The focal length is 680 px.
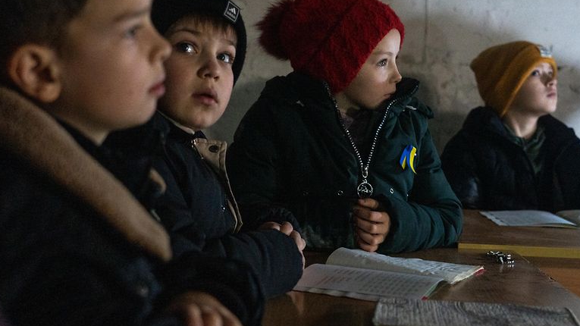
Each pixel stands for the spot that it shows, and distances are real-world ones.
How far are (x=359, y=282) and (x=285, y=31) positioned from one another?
894 mm

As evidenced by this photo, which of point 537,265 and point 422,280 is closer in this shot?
point 422,280

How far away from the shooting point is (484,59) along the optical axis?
8.72 ft

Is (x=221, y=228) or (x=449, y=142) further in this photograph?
(x=449, y=142)

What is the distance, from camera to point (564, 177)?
2697 millimetres

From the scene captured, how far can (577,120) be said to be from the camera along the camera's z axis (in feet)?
9.34

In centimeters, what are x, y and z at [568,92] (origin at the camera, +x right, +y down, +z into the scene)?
(115, -29, 283)

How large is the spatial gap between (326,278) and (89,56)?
643 mm

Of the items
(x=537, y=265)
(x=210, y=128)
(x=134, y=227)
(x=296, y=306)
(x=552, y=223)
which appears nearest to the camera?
(x=134, y=227)

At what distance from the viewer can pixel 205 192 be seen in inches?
41.1

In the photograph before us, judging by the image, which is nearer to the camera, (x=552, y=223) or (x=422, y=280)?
(x=422, y=280)

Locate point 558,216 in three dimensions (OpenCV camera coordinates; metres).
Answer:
(0.84, 0.17, 2.13)

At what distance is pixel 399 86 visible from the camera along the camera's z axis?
1764 millimetres

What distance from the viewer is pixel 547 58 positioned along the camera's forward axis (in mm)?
2627

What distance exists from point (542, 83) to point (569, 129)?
24cm

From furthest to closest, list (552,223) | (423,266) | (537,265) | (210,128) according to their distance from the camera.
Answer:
(210,128), (552,223), (537,265), (423,266)

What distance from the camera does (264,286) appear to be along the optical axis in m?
0.97

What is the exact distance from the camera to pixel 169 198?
90 cm

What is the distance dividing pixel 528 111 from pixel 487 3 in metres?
0.47

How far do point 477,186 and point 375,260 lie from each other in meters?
1.54

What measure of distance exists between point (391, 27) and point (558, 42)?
1317 millimetres

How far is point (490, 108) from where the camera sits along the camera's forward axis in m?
2.71

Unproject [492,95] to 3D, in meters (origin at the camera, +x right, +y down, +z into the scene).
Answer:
(0.80, -0.27, 2.69)
